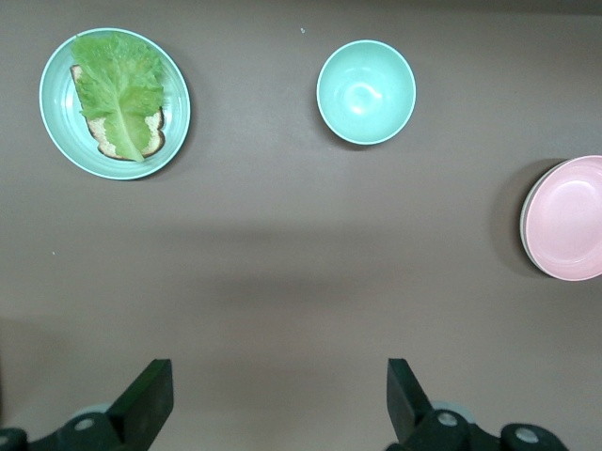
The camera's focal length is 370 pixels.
* **estimated depth of the surface at (x=331, y=261):** 57.6cm.
* **dist the surface at (x=562, y=272) to the beige plate at (x=523, y=221):** 11.5cm.
* **the surface at (x=511, y=224) observed depth:** 58.4cm.
* **camera-to-beige plate at (x=523, y=221) distance:** 56.6cm.
